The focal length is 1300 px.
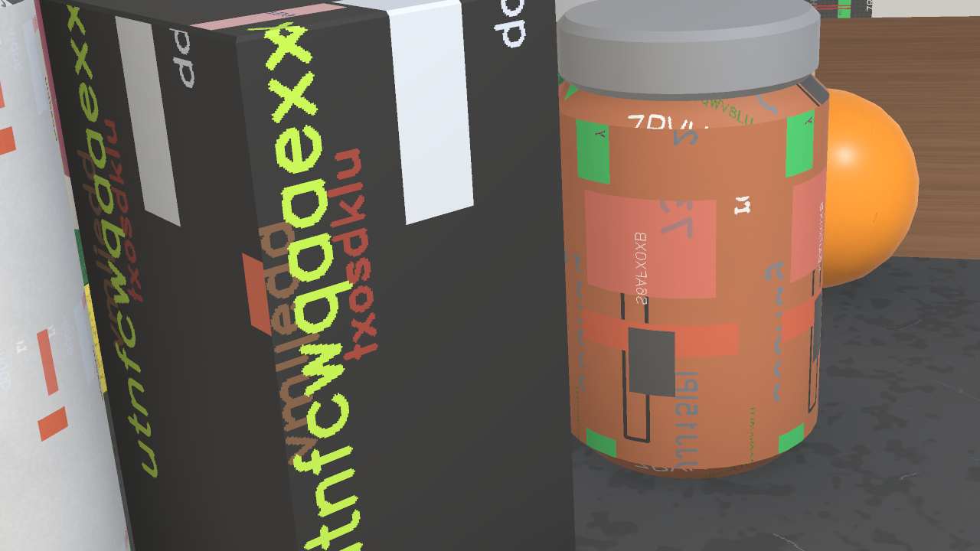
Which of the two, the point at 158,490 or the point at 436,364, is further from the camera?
the point at 158,490

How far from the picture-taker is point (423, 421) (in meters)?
0.233

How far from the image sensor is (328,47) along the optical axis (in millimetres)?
202

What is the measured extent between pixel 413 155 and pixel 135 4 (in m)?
0.059

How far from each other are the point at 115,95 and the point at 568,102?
106 millimetres

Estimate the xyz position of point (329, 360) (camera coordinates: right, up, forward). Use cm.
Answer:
(-2.7, -1.4, 21.7)

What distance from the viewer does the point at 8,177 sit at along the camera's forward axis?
230 millimetres

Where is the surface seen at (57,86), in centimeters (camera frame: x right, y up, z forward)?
(-8.5, 3.7, 25.5)

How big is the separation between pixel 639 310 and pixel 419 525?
83 mm

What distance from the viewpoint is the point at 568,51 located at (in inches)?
11.52

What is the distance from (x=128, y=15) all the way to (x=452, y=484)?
0.101 metres

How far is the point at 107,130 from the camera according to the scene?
0.241 meters

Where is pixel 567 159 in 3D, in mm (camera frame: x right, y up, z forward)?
(18, 27, 298)

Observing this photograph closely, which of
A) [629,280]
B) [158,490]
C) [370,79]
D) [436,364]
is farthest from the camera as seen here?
[629,280]

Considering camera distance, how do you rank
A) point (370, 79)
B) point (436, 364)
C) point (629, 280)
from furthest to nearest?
point (629, 280)
point (436, 364)
point (370, 79)

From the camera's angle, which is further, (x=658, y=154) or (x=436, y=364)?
(x=658, y=154)

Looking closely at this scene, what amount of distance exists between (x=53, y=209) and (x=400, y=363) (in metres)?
0.074

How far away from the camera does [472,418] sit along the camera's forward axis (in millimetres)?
240

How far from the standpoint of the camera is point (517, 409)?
0.811 feet

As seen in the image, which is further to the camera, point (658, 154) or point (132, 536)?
point (132, 536)

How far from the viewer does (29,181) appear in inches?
9.27

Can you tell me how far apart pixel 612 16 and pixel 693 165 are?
0.139 ft

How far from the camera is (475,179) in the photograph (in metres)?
0.227
